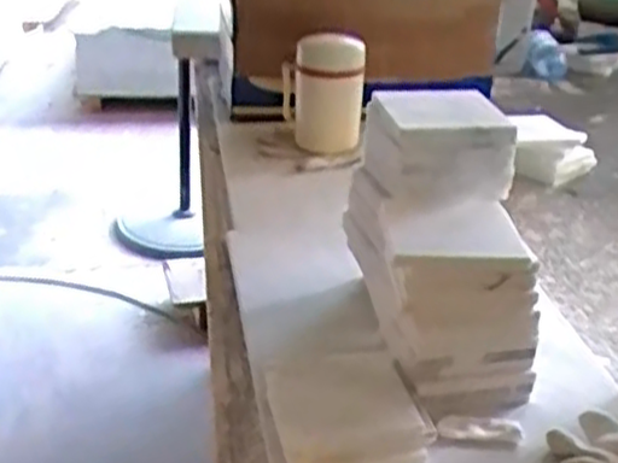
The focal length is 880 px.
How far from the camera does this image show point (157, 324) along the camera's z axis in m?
2.196

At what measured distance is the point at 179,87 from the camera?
9.282 feet

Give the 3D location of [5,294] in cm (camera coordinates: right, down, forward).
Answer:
(-75.0, 15.7, 220.4)

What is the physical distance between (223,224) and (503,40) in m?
0.831

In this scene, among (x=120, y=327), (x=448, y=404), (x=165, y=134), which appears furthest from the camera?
(x=165, y=134)

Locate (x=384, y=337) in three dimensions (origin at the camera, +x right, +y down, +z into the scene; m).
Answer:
(0.066, 0.093, 0.767)

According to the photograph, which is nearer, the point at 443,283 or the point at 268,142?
the point at 443,283

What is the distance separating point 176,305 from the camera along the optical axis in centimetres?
221.3

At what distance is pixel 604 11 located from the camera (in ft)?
5.612

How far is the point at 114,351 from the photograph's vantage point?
6.910 feet

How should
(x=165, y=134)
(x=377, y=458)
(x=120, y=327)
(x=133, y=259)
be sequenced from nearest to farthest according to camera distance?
(x=377, y=458) → (x=120, y=327) → (x=133, y=259) → (x=165, y=134)

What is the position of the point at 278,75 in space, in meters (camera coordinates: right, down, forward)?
(-0.045, -0.229, 1.289)

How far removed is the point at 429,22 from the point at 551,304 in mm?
542

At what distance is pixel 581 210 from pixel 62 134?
174.1 centimetres

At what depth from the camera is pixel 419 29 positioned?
1241 mm

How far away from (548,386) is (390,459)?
16.9 centimetres

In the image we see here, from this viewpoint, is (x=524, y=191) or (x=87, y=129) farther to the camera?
(x=87, y=129)

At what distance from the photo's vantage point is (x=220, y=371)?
2.527ft

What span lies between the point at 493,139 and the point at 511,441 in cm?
24.0

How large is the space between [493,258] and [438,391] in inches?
4.85

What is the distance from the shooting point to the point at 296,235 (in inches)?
37.50

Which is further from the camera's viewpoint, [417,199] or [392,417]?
[417,199]

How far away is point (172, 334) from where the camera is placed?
218.6cm
